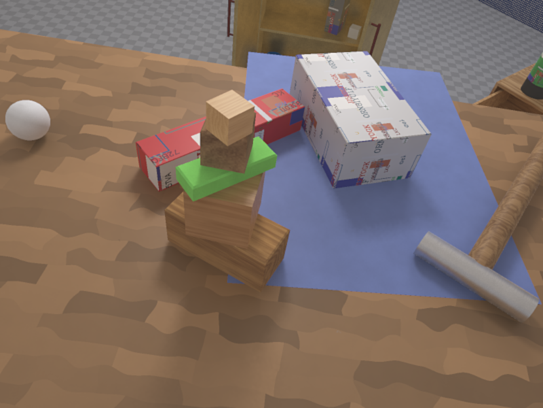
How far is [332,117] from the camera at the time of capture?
463 mm

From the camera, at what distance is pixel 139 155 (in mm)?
457

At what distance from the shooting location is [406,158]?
1.583ft

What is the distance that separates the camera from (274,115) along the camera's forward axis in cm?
50.3

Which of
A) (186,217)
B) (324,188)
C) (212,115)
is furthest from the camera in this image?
(324,188)

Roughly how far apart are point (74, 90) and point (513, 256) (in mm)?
548

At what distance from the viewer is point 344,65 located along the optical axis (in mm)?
535

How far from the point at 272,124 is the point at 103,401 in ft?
1.065

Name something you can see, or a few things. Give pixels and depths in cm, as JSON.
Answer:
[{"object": "cube", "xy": [229, 117], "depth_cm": 27.7}, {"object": "block", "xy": [220, 179], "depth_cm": 32.1}, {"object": "box", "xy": [356, 119], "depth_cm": 46.5}, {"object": "ball", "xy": [27, 120], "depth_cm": 45.7}]

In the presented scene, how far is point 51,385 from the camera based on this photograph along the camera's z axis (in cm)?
32.1

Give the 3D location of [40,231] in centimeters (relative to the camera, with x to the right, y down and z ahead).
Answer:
(-21.6, 2.6, 40.9)

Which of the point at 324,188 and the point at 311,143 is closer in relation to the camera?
the point at 324,188

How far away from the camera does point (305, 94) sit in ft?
1.729

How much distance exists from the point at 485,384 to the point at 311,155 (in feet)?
0.958

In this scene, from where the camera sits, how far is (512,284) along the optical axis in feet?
1.296

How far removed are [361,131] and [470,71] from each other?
2250 millimetres

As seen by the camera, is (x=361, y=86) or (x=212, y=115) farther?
(x=361, y=86)

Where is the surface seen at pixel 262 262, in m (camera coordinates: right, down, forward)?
(-0.007, 0.048, 0.358)
